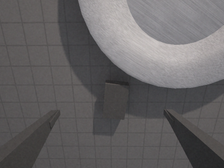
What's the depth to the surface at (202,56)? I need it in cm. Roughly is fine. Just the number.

18

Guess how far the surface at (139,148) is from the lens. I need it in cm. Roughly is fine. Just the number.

24

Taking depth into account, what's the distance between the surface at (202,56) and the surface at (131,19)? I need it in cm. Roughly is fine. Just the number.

10

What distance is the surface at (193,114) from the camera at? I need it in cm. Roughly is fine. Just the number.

22

